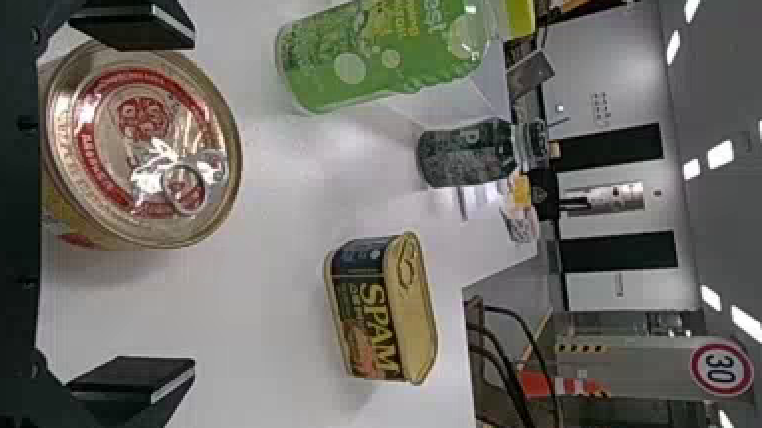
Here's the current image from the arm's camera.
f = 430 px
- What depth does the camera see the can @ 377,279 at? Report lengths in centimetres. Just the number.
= 27
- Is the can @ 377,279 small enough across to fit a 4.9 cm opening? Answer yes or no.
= No.
